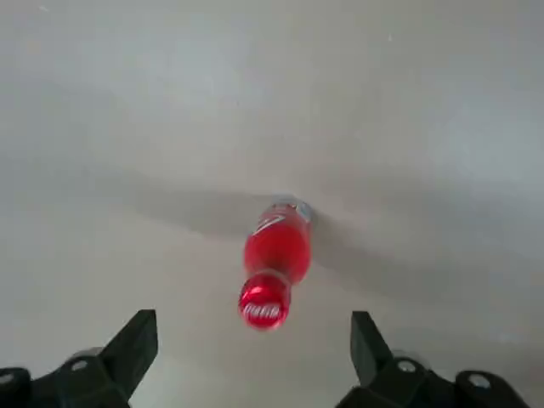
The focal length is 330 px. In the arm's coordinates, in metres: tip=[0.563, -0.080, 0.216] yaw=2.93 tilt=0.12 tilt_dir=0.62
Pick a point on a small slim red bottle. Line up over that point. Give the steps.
Small slim red bottle: at (278, 248)
Going straight down, the gripper lands at: (265, 280)
Offset right in the picture ≈ 0.004 m
Offset up in the picture ≈ 0.005 m
Picture right, in the arm's axes = (cos(yaw), sin(yaw)) = (cos(2.93), sin(2.93)) = (-0.978, 0.210)
Picture up, in the arm's axes = (-sin(yaw), cos(yaw)) = (-0.210, -0.978)
Move = offset right × picture right + offset up × picture up = 0.004 × (-0.978, 0.210) + 0.005 × (-0.210, -0.978) = (-0.005, -0.004) m
Goal = tip + move = (0.563, -0.080) + (-0.005, -0.004) = (0.558, -0.084) m
Distance to move = √((-0.005)² + (-0.004)²) = 0.006 m
Already lined up (within 0.02 m)? 0.006 < 0.02, so yes
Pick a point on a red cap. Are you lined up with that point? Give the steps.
Red cap: at (265, 297)
Going straight down, the gripper lands at: (265, 280)
Offset right in the picture ≈ 0.001 m
Offset up in the picture ≈ -0.006 m
Picture right, in the arm's axes = (cos(yaw), sin(yaw)) = (cos(2.93), sin(2.93)) = (-0.978, 0.210)
Picture up, in the arm's axes = (-sin(yaw), cos(yaw)) = (-0.210, -0.978)
Move = offset right × picture right + offset up × picture up = 0.001 × (-0.978, 0.210) + (-0.006) × (-0.210, -0.978) = (0.000, 0.006) m
Goal = tip + move = (0.563, -0.080) + (0.000, 0.006) = (0.563, -0.074) m
Distance to move = √(0.000² + 0.006²) = 0.006 m
Lined up (within 0.02 m)? 0.006 < 0.02, so yes
